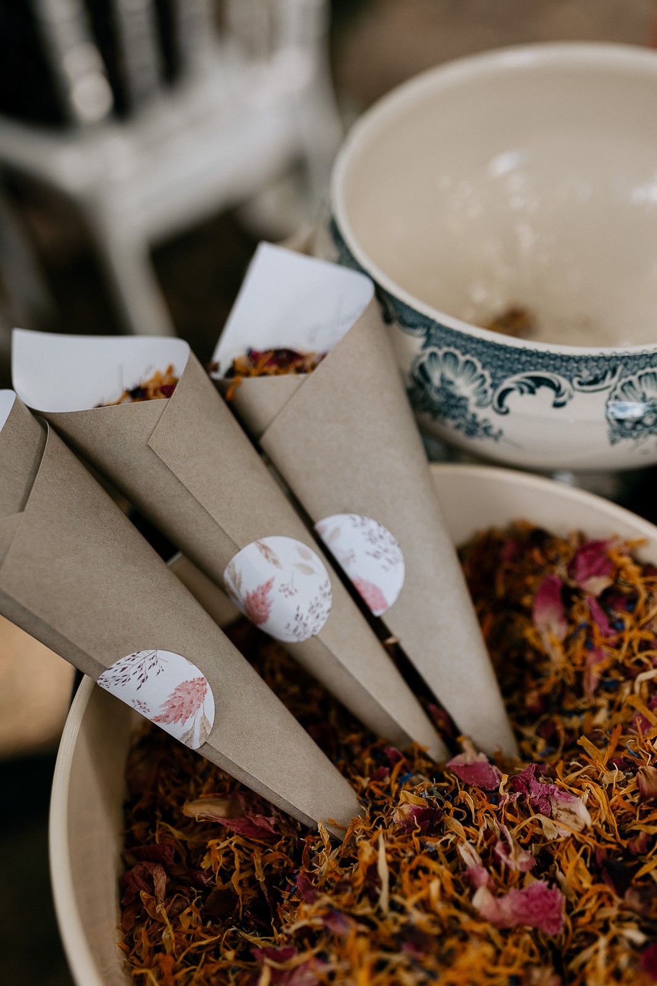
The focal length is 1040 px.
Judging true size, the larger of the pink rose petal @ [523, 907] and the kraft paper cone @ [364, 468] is the kraft paper cone.
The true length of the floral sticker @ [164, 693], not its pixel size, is 1.4 inches.
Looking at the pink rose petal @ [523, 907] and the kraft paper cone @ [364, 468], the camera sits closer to the pink rose petal.
